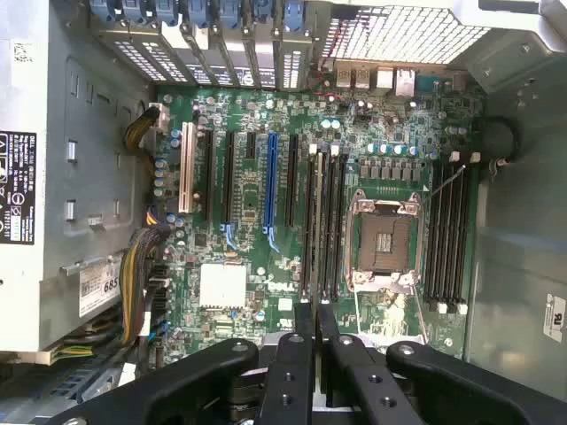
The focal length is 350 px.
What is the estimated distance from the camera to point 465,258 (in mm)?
350

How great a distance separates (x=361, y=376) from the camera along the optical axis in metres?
0.086

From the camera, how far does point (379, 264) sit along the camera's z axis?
0.347 meters

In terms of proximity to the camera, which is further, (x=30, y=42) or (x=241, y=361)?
(x=30, y=42)

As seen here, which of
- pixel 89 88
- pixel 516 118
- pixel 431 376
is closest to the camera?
pixel 431 376

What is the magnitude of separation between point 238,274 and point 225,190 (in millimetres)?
82

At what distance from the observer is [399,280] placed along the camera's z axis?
1.138 feet

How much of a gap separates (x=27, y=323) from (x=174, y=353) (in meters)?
0.171

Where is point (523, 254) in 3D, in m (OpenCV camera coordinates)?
(0.199, 0.031, 0.285)

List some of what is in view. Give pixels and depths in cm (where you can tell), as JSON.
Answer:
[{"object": "square silver CPU socket", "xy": [383, 243], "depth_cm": 34.6}, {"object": "green motherboard", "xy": [239, 332]}]

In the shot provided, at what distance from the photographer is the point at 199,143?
0.338 metres

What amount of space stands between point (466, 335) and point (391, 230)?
0.133m

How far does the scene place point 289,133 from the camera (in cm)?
34.0

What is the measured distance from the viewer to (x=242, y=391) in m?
0.099

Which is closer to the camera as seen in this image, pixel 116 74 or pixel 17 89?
pixel 17 89

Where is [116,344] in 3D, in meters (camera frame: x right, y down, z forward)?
(-0.133, 0.103, 0.277)

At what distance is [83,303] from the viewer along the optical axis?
246mm

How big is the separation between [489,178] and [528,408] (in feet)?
1.007
